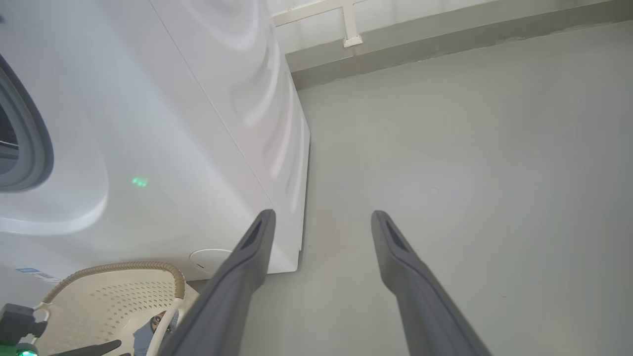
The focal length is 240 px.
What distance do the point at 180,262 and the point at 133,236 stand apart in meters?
0.087

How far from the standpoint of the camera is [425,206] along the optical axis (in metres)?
0.467

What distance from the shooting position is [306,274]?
0.441m

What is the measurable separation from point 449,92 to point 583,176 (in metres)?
0.390

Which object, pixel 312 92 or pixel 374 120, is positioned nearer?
pixel 374 120

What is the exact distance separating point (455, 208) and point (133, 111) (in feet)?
1.596

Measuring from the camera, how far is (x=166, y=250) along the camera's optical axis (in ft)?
1.211

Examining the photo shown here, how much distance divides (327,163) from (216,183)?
0.400 meters

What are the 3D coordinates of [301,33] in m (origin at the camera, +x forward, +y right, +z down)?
(1.005, -0.062, -0.686)

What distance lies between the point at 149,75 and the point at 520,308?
19.46 inches

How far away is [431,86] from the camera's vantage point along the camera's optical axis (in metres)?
0.731

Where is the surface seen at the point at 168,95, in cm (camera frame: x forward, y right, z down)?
(19.0, -11.7, -8.1)

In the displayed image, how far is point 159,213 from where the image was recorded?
0.298 m

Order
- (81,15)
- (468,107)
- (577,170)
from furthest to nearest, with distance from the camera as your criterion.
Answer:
(468,107) → (577,170) → (81,15)

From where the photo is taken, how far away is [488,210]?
427 millimetres

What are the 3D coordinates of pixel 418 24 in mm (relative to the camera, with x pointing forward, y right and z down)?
(912, 391, -664)

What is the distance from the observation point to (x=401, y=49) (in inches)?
32.88

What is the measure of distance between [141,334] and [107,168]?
0.230 m

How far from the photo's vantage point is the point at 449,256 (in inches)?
15.57

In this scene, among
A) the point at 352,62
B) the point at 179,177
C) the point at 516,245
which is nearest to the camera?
the point at 179,177

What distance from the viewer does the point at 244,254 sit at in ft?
0.266

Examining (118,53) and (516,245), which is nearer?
(118,53)
